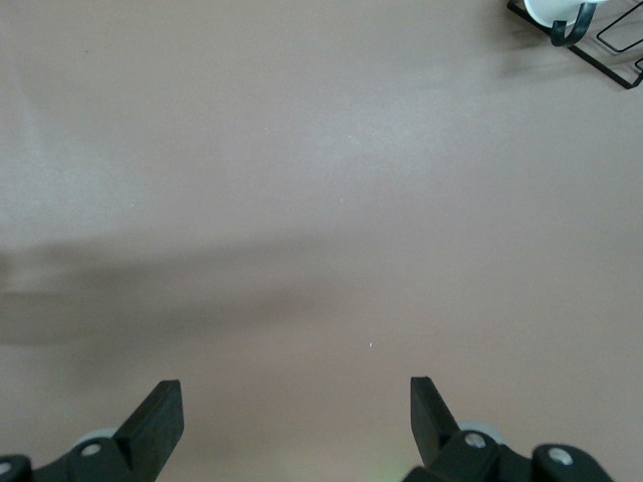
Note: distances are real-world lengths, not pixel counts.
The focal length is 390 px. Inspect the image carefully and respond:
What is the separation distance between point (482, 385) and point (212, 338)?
455mm

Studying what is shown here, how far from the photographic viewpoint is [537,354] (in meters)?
0.635

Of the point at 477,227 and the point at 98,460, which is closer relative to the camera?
the point at 98,460

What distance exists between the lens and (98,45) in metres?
0.568

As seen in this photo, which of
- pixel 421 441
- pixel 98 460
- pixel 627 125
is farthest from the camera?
pixel 627 125

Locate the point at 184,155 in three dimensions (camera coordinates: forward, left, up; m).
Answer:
(0.592, 0.213, 0.134)

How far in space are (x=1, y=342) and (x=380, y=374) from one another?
2.071 ft

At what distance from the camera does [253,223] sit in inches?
23.89

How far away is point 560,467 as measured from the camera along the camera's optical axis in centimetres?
9.1

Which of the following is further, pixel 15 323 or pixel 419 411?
pixel 15 323

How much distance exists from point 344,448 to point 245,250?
38.0 cm

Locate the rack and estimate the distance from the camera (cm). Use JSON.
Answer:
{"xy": [608, 55], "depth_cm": 56.0}

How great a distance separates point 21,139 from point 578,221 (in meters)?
0.868

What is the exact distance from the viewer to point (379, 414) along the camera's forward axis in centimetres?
65.5

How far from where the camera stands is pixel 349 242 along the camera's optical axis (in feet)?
2.001

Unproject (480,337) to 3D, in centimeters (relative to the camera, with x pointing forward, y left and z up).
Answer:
(63.1, -25.5, -15.6)

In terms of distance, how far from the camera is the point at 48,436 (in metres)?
0.667

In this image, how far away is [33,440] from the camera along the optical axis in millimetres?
667
